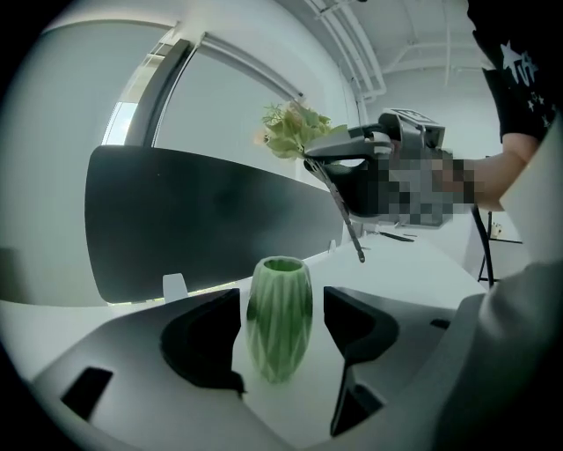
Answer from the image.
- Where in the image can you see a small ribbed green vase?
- (280, 296)
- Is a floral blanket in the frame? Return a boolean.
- False
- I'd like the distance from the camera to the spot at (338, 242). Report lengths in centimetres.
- The spot at (338, 242) sits about 60.2 cm away.
